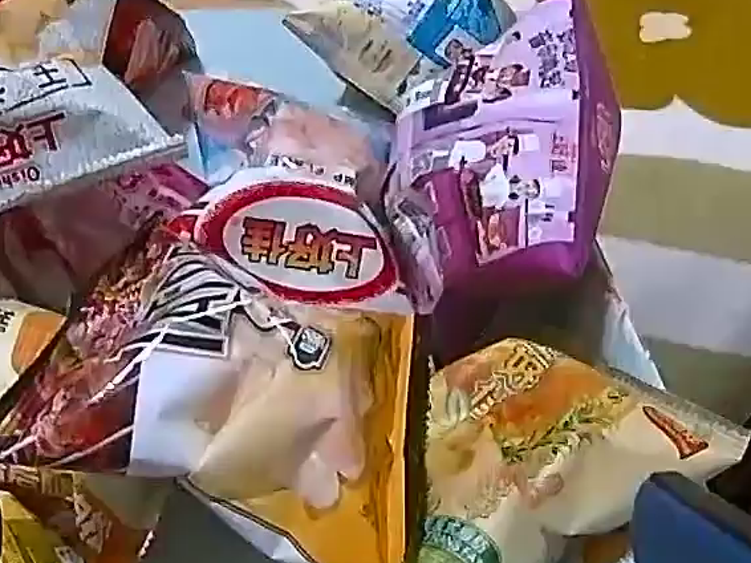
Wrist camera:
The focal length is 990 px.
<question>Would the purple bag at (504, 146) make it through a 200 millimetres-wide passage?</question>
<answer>yes</answer>
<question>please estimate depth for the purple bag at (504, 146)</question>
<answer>0.315 metres</answer>
